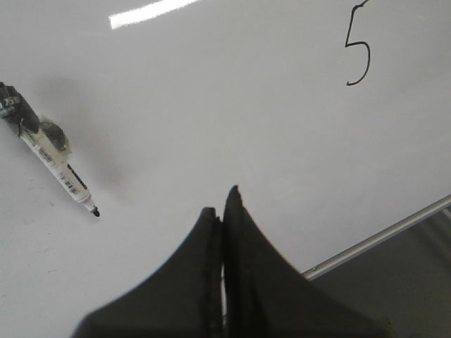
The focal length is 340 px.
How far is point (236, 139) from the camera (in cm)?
36.3
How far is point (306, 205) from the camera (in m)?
0.420
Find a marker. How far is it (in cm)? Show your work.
Pixel: (46, 139)
Endpoints: (39, 158), (65, 135)
Size in the image = sqrt((65 - 39)^2 + (158 - 135)^2) = 35 px
Actual size ≈ 2.9 cm
Distance = focal length * actual size / size in the image = 340 * 2.9 / 35 = 28.2 cm
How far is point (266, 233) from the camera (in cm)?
41.3
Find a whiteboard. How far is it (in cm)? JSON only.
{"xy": [198, 100], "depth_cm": 33.7}
